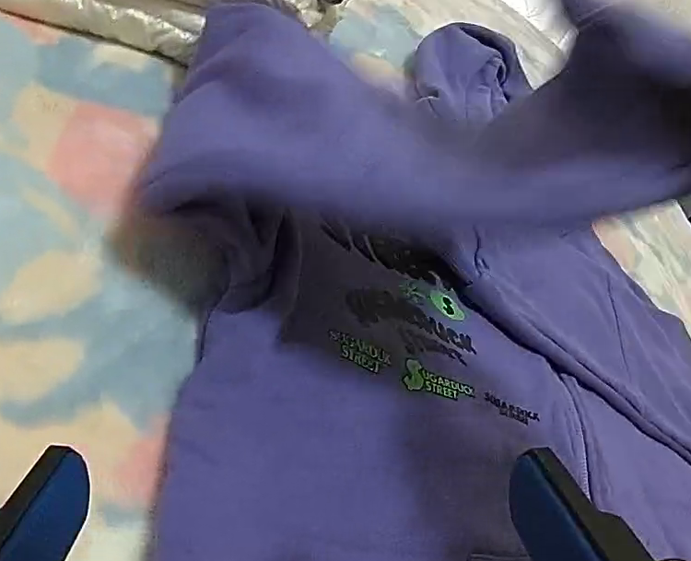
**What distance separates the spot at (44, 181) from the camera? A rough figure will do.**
It's about 22 centimetres away.

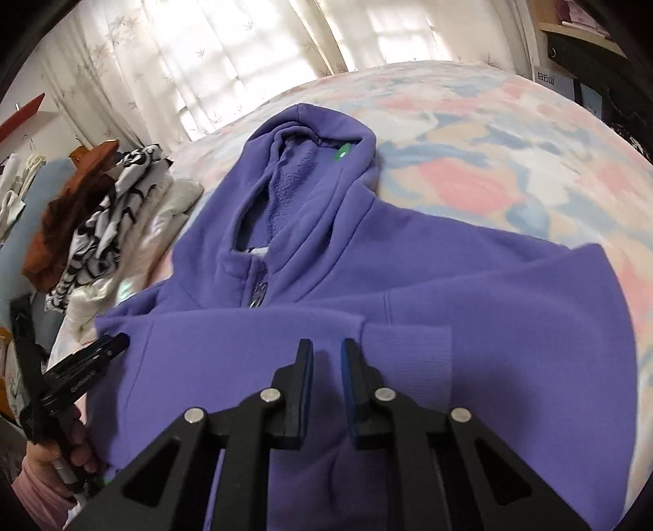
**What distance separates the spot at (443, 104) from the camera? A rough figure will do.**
It's about 31 centimetres away.

